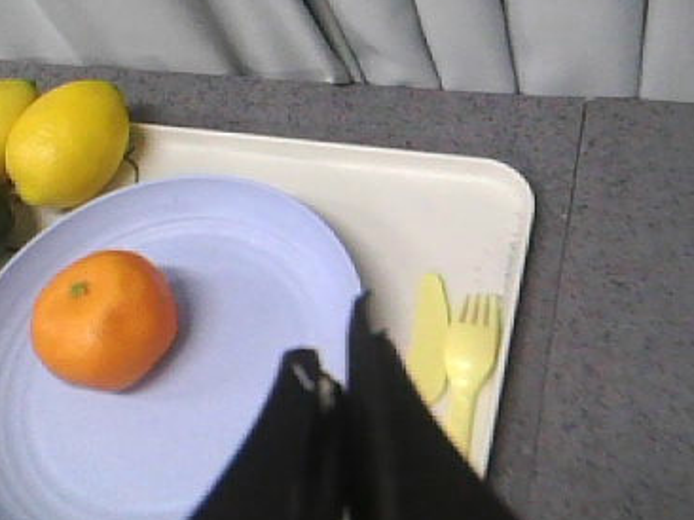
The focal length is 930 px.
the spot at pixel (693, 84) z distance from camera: 53.7 cm.
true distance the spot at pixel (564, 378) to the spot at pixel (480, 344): 4.3 cm.
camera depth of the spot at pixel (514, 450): 46.0 cm.
